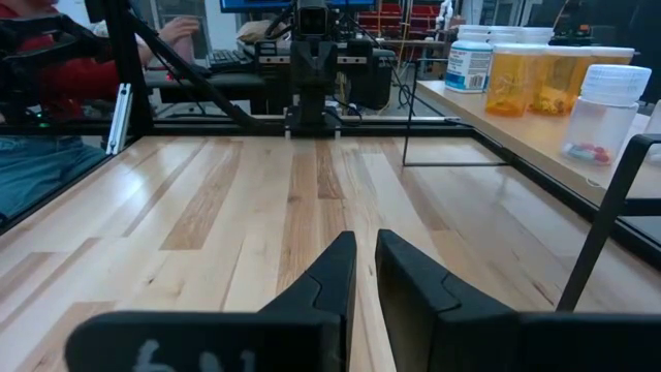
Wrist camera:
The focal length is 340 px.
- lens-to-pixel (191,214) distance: 43.5cm
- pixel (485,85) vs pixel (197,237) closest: pixel (197,237)
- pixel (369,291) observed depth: 32.0cm
